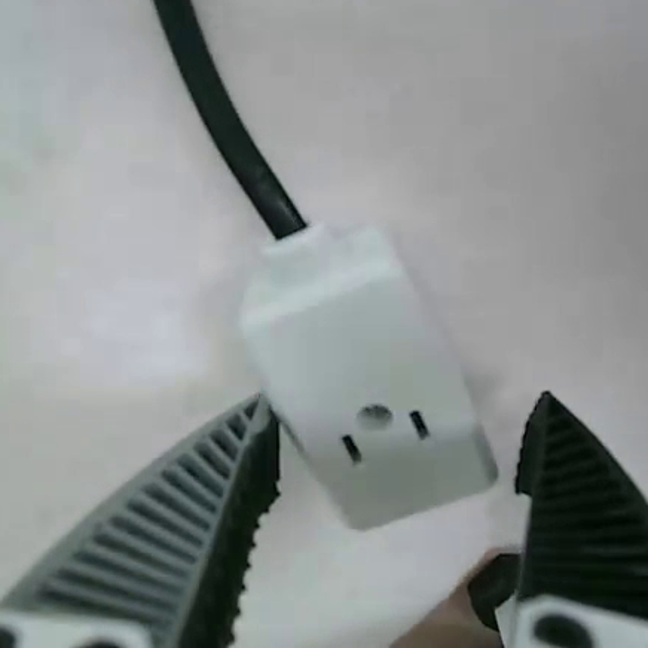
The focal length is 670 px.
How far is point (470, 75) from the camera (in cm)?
10.4
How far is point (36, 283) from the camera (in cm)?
11.9
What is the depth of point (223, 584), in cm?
9.1
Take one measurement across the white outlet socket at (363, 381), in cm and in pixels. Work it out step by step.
Actual size ≈ 5.6 cm
Edges: (290, 234), (427, 508)
Size in pixels = √((427 − 290)² + (508 − 234)²) = 306 px
